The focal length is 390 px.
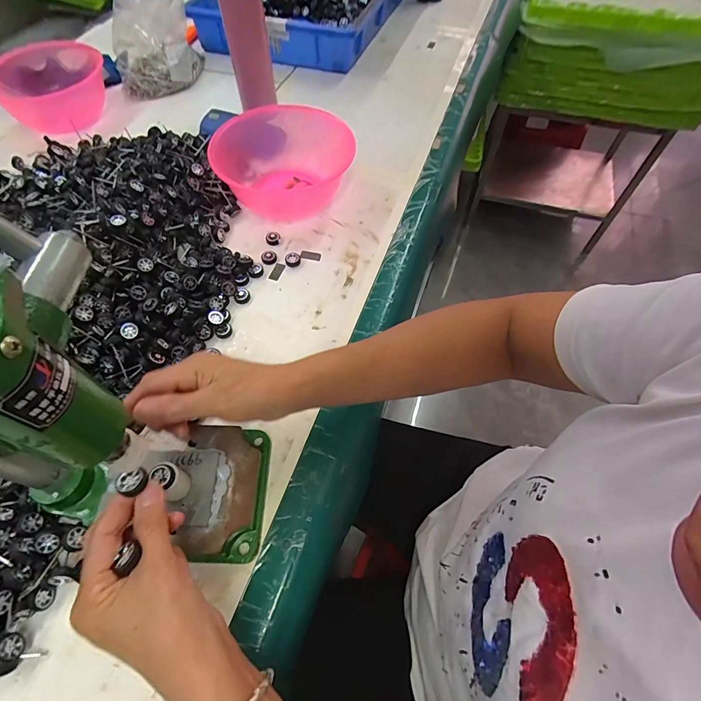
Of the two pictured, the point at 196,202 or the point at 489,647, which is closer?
the point at 489,647

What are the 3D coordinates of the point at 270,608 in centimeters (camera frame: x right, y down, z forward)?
(-6.8, 21.5, 32.7)

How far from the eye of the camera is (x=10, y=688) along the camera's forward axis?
11.41 inches

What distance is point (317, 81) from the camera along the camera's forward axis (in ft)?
2.77

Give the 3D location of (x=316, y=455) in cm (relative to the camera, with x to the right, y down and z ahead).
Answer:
(-3.6, 10.4, 39.1)

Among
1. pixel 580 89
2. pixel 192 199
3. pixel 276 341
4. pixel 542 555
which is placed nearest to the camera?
pixel 542 555

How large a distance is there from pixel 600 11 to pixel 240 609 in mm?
1790

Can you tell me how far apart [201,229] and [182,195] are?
0.195 ft

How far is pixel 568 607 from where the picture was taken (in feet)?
0.75

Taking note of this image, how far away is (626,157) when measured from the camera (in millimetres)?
1719

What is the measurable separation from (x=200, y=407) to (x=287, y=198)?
0.41m

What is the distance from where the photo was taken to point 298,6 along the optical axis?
3.033 ft

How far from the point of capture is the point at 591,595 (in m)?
0.21

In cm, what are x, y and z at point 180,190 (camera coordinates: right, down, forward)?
(-23.7, -22.1, 53.1)

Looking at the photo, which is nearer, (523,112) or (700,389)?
(700,389)

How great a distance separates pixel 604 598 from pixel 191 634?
228 millimetres

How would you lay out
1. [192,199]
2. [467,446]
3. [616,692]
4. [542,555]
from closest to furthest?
[616,692] < [542,555] < [192,199] < [467,446]

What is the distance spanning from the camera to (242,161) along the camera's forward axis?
0.59 metres

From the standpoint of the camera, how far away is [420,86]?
846 millimetres

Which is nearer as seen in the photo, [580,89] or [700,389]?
[700,389]

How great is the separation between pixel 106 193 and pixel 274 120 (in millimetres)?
276

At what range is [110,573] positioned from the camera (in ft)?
0.78

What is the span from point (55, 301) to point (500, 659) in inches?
13.39
